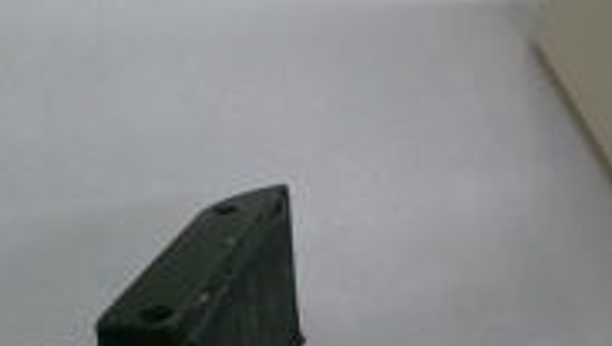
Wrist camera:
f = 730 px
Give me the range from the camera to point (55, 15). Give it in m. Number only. 0.156
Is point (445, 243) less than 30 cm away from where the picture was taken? Yes
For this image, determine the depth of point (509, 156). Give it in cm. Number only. 15.9
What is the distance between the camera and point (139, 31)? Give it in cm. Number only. 15.8
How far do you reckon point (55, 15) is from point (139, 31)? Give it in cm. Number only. 1.5
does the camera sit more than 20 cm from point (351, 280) No
